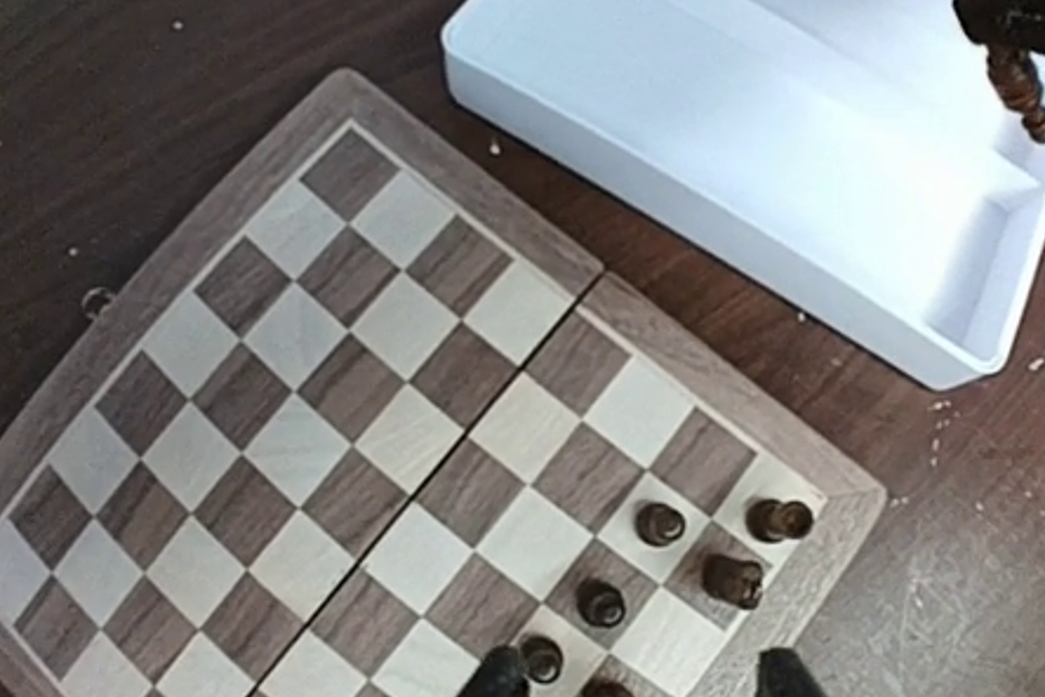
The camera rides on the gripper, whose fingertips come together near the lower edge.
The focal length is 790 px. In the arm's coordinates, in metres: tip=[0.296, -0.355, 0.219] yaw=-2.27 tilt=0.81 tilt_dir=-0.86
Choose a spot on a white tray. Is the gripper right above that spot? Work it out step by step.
White tray: pixel (756, 85)
Spot straight below the gripper: (555, 611)
Offset right in the image ≈ 0.086 m
Offset up in the image ≈ 0.234 m
Image right, in the arm's axes = (cos(yaw), sin(yaw)) = (cos(-2.27), sin(-2.27)) = (-0.644, -0.765)
Image up, in the arm's axes = (-sin(yaw), cos(yaw)) = (0.765, -0.644)
Move = offset right × image right + offset up × image up = 0.086 × (-0.644, -0.765) + 0.234 × (0.765, -0.644) = (0.124, -0.216) m
New position = tip + move = (0.296, -0.355) + (0.124, -0.216) = (0.420, -0.571) m
Distance to move = √(0.124² + (-0.216)²) = 0.249 m
Lined up (within 0.02 m)? 0.249 ≥ 0.02, so no
